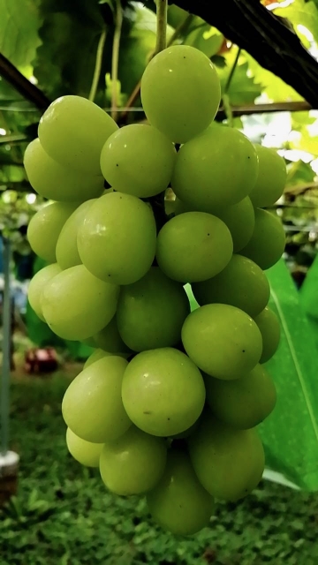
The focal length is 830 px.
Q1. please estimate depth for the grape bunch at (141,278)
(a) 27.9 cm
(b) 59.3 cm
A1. (a)

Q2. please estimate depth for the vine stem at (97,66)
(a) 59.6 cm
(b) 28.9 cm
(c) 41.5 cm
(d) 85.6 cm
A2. (c)

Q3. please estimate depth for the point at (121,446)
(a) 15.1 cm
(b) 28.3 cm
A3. (b)

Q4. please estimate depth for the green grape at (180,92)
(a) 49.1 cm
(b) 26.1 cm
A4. (b)

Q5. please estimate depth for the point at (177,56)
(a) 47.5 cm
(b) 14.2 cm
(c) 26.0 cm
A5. (c)

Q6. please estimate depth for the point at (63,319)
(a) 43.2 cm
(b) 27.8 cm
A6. (b)

